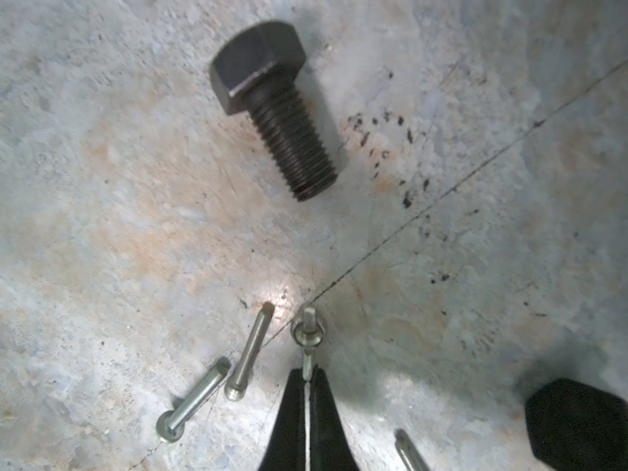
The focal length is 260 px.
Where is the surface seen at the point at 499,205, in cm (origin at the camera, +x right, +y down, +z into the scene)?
(5.4, -0.8, 8.1)

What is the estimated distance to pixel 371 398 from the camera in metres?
0.099

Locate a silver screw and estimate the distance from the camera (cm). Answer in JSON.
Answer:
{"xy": [249, 350], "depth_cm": 10.1}

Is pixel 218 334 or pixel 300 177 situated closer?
pixel 300 177

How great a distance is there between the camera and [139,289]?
10.4cm

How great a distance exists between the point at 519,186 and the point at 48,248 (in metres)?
0.176

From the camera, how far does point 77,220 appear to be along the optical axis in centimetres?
10.2

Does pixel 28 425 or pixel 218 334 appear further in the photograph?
pixel 28 425

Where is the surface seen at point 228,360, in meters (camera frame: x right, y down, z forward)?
(-0.034, 0.046, 0.104)

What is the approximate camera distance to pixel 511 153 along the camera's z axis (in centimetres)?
7.8

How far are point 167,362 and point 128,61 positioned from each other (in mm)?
108

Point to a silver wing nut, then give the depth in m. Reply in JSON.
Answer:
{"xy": [308, 328], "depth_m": 0.096}

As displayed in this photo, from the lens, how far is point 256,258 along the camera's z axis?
94 millimetres

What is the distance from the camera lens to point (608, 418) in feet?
0.245

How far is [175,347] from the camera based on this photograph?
0.350ft

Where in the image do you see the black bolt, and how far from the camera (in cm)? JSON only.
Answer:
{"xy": [273, 110], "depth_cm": 6.8}

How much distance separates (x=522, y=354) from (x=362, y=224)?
64mm

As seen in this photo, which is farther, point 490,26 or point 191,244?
point 191,244

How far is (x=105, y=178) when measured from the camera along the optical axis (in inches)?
3.81

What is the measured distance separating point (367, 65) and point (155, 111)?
2.85 inches
